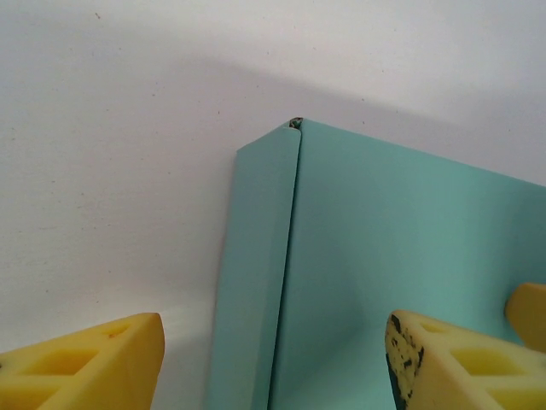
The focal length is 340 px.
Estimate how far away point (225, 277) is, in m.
0.12
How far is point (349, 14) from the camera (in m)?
0.16
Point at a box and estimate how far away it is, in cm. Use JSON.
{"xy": [353, 228], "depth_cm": 9.8}
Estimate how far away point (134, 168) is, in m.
0.12
